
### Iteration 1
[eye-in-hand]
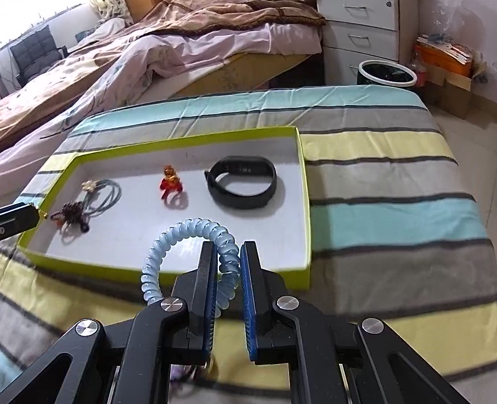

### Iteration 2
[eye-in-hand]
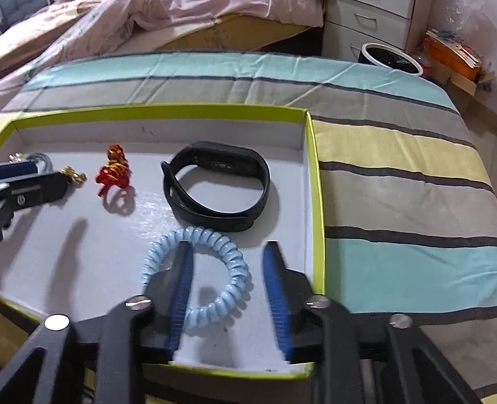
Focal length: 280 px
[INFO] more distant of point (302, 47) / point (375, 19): point (302, 47)
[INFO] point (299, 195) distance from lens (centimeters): 16.8
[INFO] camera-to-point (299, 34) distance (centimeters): 110.4
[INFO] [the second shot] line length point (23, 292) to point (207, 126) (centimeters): 17.1
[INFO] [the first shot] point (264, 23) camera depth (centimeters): 95.4
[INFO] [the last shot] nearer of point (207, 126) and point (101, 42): point (207, 126)
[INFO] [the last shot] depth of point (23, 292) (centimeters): 12.5
